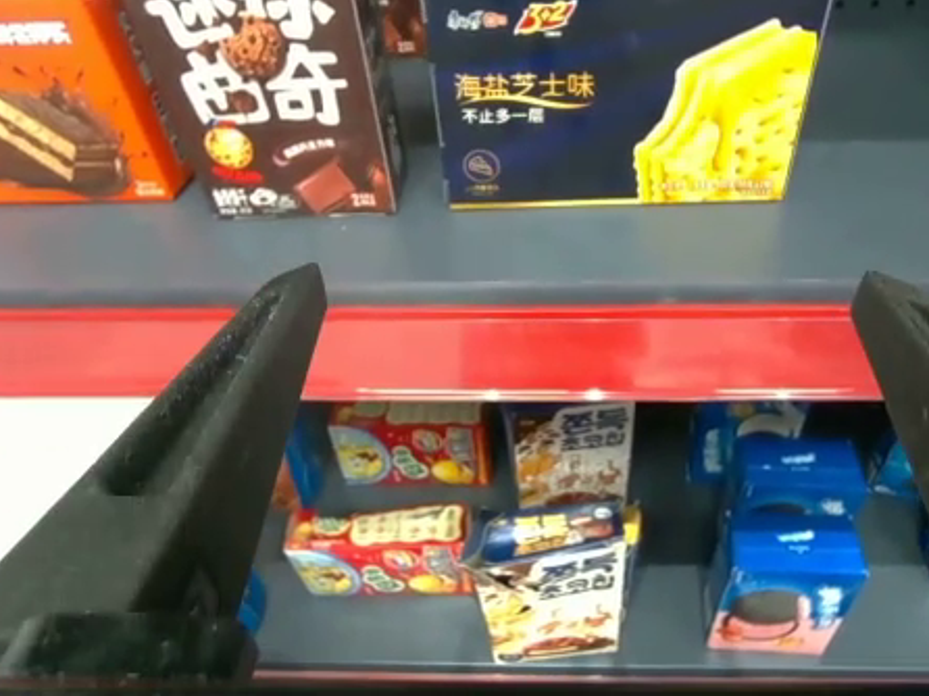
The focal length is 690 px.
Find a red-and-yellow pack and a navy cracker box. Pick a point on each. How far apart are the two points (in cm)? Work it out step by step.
Red-and-yellow pack: at (15, 119), depth ≈ 31.0 cm
Navy cracker box: at (625, 57), depth ≈ 28.2 cm
Gap in the image plane ≈ 27.3 cm
Depth gap = 31.0 - 28.2 = 2.8 cm
Total distance = √(gap in the image plane² + depth gap²) = √(27.3² + 2.8²) = 27.4 cm
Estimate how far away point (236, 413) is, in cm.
8.9
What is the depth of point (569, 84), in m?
0.288
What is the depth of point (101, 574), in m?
0.067
